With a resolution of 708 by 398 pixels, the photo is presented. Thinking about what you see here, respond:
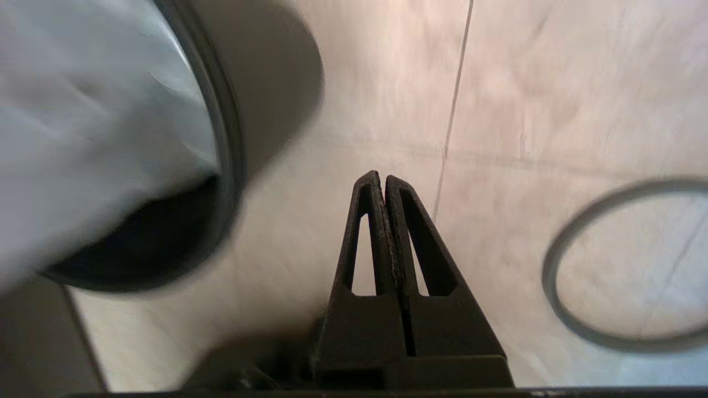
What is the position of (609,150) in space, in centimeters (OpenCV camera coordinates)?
(27.7, -5.7, 38.4)

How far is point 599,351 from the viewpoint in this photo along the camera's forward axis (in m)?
0.499

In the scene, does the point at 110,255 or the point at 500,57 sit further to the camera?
the point at 500,57

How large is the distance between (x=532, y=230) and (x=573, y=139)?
0.124 m

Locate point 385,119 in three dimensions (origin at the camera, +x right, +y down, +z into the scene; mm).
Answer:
(33, -99, 422)

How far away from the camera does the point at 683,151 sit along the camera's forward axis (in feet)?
1.202

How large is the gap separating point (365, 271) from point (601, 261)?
0.312 metres

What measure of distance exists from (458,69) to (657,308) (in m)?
0.411

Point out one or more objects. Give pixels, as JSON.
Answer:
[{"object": "thin grey hoop", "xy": [553, 266]}, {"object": "dark round bin", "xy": [228, 165]}]

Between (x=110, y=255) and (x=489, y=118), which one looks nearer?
(x=110, y=255)

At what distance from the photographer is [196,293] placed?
2.065 ft

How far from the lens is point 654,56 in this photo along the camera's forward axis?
0.331 m

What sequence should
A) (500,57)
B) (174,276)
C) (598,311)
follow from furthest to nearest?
(598,311) → (500,57) → (174,276)

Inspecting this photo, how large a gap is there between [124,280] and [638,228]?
535 millimetres

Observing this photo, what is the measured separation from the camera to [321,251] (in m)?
0.532

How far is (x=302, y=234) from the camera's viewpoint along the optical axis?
20.68 inches

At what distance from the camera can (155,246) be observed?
284 millimetres

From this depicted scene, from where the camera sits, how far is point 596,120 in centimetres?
37.3
